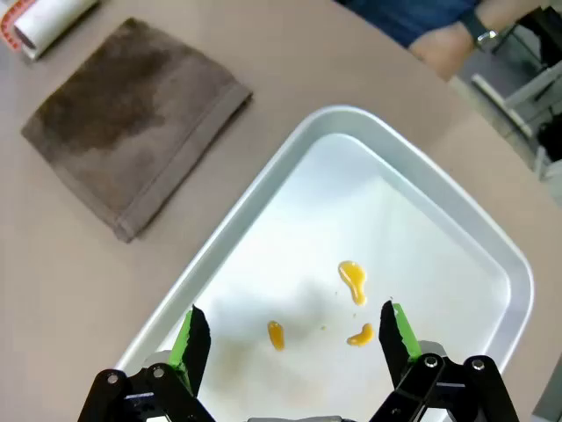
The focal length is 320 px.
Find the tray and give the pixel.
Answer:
[421,264]

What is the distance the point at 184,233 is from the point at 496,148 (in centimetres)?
34.1

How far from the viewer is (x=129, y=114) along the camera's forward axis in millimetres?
242

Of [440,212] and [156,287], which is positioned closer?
[156,287]

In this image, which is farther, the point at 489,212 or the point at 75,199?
the point at 489,212

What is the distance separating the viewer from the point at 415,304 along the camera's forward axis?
0.845ft

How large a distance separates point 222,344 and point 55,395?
171 mm

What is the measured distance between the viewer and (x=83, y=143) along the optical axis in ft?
0.763

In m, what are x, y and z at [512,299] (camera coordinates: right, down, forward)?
(0.245, 0.086, 0.268)

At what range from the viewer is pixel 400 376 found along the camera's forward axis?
0.322 feet

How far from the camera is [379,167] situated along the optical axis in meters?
0.272

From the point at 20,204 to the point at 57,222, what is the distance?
0.168ft

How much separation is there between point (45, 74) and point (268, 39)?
0.796 feet

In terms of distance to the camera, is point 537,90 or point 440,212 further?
point 537,90

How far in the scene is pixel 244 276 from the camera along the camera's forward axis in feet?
0.794

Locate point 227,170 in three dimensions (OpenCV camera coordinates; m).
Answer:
(-0.043, -0.038, 0.258)

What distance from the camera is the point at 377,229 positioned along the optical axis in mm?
264

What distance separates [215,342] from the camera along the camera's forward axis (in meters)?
0.230
